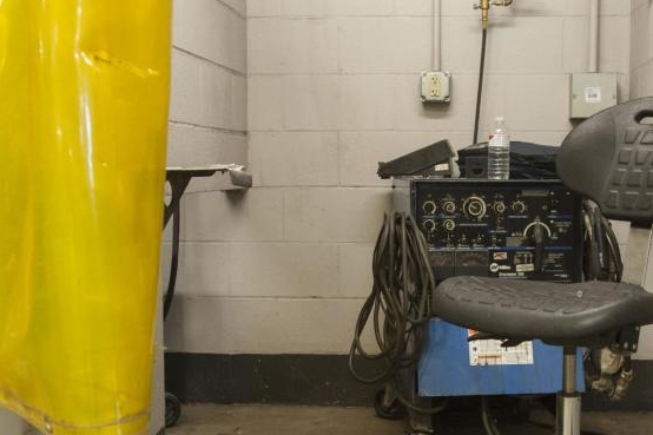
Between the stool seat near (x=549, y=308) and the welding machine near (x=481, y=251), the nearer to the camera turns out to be the stool seat.
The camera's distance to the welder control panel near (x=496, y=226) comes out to 2.37 meters.
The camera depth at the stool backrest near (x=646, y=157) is 1.87 meters.
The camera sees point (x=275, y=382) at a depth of 2.94 meters.
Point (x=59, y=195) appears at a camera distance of 1.06 meters.
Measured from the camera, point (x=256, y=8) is 2.93 meters away.
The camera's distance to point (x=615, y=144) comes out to 1.94 meters.
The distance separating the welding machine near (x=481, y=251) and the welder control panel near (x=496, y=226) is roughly 0.08 meters.
